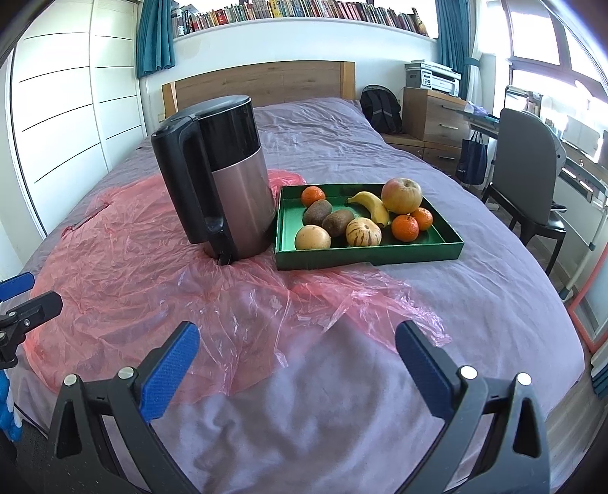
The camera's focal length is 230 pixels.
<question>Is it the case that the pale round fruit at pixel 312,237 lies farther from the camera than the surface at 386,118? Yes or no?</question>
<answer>no</answer>
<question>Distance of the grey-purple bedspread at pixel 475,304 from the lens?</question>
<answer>23.4cm</answer>
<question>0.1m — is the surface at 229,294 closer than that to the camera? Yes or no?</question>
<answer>no</answer>
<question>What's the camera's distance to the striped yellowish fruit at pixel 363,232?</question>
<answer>32.2cm</answer>
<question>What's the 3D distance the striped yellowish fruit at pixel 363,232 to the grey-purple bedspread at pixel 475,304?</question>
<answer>18.9cm</answer>
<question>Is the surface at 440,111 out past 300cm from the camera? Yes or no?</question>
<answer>no</answer>
